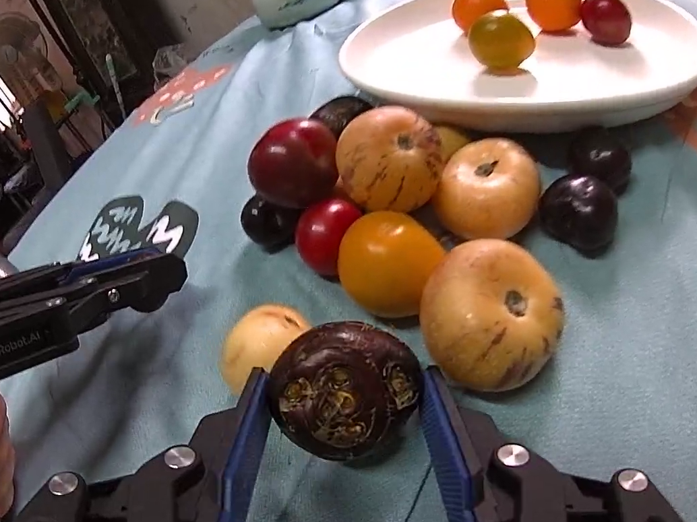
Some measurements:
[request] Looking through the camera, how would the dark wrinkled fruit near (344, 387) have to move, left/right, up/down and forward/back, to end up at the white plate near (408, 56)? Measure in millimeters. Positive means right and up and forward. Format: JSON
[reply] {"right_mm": 46, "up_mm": 194, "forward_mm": 177}
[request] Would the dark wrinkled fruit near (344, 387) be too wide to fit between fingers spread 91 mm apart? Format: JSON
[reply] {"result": false}
